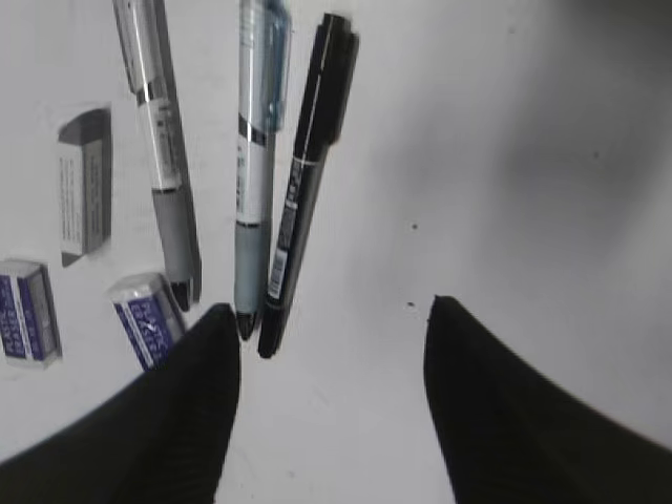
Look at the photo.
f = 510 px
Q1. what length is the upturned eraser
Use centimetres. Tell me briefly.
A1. Maybe 5.5 centimetres.

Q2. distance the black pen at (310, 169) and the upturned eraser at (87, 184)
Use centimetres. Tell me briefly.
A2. Around 8.4 centimetres.

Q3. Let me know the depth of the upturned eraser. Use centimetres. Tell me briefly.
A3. 19.4 centimetres.

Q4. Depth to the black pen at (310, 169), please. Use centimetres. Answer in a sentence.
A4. Its depth is about 18.6 centimetres.

